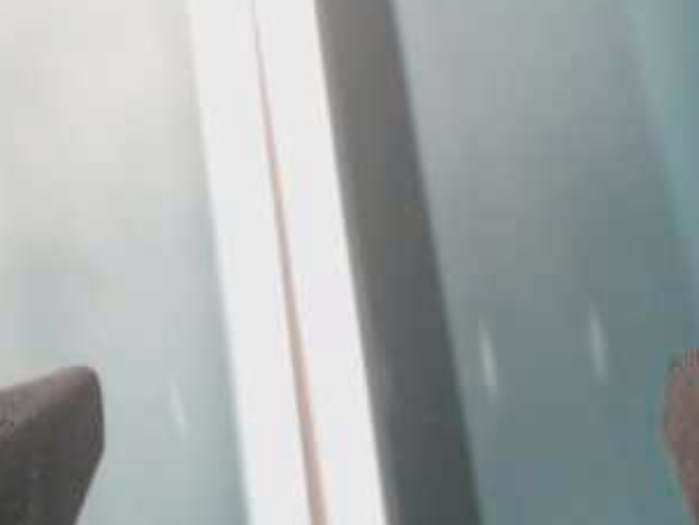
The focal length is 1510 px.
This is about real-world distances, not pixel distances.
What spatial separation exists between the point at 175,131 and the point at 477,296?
0.110m

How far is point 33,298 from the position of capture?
0.447 m

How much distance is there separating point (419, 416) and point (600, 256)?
0.071 meters

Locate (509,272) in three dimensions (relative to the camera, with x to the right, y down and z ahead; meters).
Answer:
(0.046, 0.003, 0.435)

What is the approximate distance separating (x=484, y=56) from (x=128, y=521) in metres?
0.179

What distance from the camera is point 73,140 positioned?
47.2 centimetres

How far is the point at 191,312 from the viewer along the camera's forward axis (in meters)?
0.439

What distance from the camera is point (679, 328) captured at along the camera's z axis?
1.381ft

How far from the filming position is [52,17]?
495mm

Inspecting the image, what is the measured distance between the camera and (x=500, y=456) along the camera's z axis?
0.408 metres

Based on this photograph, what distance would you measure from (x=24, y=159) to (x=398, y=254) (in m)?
0.122

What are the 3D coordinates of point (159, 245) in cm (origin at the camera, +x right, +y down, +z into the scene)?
(-5.7, -0.5, 45.1)

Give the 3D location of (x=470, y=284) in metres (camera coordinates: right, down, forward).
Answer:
(0.035, 0.006, 0.434)

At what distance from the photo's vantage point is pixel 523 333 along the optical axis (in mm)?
425

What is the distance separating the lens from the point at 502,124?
45.8 cm

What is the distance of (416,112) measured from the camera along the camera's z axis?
0.463m

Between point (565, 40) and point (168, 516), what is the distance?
189 mm
